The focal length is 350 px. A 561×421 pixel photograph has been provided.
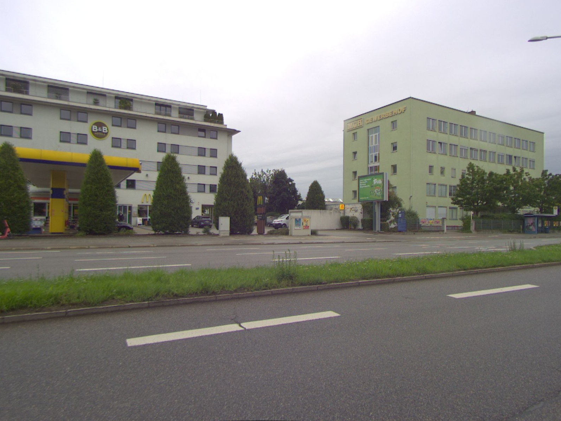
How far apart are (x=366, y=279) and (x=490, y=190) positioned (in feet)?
151

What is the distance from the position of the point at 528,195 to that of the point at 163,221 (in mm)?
49199

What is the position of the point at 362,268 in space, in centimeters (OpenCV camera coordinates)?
(190, 131, 814)

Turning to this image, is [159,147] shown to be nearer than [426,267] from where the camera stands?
No

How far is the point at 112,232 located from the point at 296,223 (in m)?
14.2

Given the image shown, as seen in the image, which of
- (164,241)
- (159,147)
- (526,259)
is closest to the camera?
(526,259)

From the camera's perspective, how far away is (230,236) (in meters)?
23.1

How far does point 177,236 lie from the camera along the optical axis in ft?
71.1

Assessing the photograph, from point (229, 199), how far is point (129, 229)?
24.6ft

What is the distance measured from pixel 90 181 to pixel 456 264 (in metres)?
21.2

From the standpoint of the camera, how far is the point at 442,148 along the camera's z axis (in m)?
57.4

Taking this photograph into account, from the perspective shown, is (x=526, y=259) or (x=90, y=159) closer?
(x=526, y=259)

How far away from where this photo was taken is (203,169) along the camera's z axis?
53016 mm

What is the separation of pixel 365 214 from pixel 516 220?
2376 centimetres

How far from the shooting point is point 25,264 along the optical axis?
9.01 metres

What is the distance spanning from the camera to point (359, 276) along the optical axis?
7.74 metres

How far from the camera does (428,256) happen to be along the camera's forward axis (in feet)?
34.3

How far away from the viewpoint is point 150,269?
21.0 feet

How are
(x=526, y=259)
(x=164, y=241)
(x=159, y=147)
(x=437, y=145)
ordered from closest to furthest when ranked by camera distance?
1. (x=526, y=259)
2. (x=164, y=241)
3. (x=159, y=147)
4. (x=437, y=145)

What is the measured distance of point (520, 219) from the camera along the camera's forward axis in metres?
48.9

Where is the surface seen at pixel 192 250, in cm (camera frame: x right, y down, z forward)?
(-373, 163, 1437)

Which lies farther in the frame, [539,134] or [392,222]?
[539,134]

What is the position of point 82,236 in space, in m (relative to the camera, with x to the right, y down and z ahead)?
(-11.45, 1.47, 19.36)
